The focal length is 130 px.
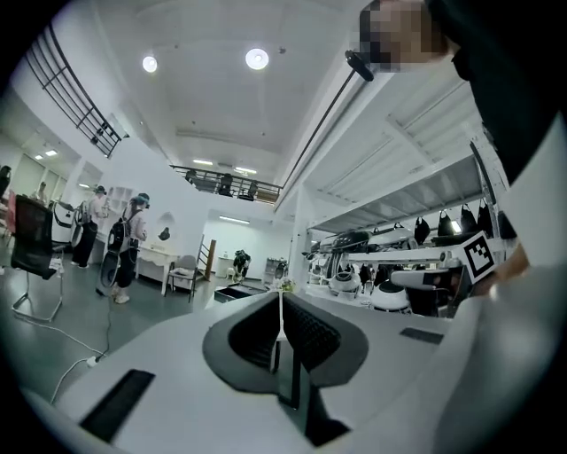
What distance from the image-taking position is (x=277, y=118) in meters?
3.86

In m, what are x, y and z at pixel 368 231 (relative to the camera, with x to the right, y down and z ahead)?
(0.801, 0.047, 1.097)

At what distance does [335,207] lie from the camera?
304.3 cm

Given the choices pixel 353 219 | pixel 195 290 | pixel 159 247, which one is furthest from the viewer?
pixel 195 290

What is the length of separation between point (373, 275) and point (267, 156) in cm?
633.9

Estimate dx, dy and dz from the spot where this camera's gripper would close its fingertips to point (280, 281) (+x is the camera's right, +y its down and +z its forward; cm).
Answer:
(-1.5, 36.0, 85.5)

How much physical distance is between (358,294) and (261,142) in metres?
6.04

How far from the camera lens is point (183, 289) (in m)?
2.29

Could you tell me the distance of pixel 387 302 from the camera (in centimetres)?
62.5

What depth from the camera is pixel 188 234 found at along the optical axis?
245.0cm

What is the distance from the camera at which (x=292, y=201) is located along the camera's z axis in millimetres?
3102

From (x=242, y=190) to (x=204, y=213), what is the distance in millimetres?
2339

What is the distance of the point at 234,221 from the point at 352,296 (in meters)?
5.01

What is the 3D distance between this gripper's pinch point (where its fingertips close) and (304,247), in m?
1.84

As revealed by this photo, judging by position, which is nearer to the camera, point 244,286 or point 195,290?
point 244,286

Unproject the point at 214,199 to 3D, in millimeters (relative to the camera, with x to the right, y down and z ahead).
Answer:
(-2280, -922, 4275)

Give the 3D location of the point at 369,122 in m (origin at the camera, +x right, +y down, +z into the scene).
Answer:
(0.867, -1.019, 0.972)

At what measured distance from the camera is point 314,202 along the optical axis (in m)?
2.14

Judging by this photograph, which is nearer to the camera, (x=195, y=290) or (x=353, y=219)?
(x=353, y=219)

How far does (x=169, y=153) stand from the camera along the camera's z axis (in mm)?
5185

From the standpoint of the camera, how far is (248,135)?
477.7cm

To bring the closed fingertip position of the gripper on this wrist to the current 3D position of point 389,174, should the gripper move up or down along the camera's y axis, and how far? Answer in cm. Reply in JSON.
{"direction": "up", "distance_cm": 94.8}

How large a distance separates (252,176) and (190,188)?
519.4 cm

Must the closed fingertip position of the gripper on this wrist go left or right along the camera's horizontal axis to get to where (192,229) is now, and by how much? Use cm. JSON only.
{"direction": "left", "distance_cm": 186.1}

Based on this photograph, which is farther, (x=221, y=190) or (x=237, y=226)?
(x=237, y=226)

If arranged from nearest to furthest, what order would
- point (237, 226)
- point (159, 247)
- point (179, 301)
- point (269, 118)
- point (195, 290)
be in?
1. point (179, 301)
2. point (159, 247)
3. point (195, 290)
4. point (269, 118)
5. point (237, 226)

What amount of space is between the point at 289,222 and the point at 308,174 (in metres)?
2.98
